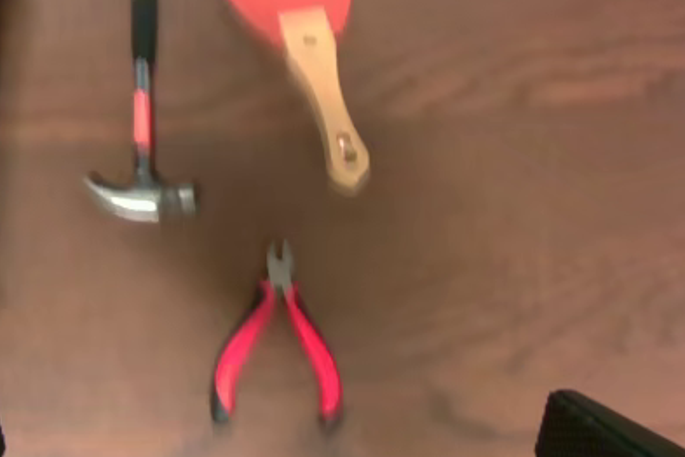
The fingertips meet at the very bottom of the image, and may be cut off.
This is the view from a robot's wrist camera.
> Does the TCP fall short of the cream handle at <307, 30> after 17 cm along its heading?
Yes.
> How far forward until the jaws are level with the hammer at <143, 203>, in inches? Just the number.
9.3
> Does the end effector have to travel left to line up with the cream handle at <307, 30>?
No.
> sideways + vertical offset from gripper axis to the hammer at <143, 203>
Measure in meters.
left 0.073, then down 0.053
